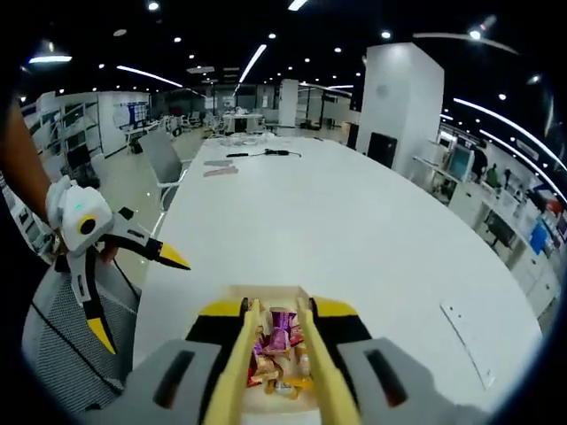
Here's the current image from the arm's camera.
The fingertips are 161 millimeters off the work surface.
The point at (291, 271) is 0 millimeters above the work surface.
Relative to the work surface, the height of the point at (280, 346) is 29 millimeters.
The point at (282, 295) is 16 millimeters above the work surface.
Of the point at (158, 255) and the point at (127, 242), the point at (127, 242) is higher.
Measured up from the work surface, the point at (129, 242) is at 132 millimeters.
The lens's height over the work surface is 277 millimeters.
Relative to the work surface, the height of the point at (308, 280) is 0 millimeters.
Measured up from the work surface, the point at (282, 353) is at 24 millimeters.
